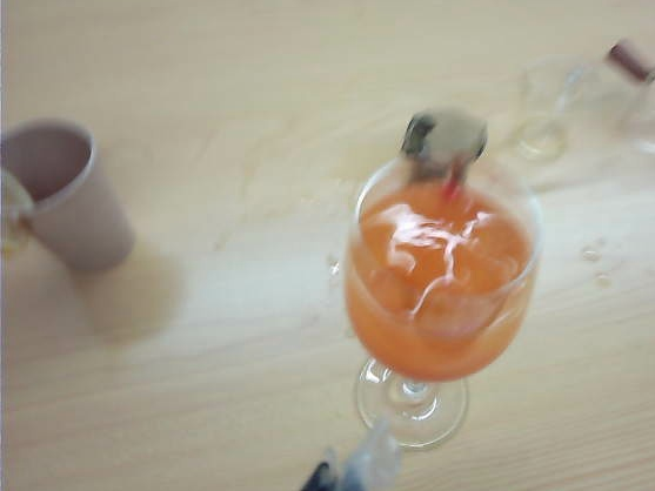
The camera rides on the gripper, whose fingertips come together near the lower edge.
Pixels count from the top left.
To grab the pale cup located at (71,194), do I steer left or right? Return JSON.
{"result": "left"}
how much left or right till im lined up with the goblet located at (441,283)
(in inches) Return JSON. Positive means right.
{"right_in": 1.1}
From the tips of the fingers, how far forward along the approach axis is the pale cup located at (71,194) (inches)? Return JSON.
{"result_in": 9.4}
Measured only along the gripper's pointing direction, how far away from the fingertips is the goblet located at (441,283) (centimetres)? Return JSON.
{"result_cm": 10.2}
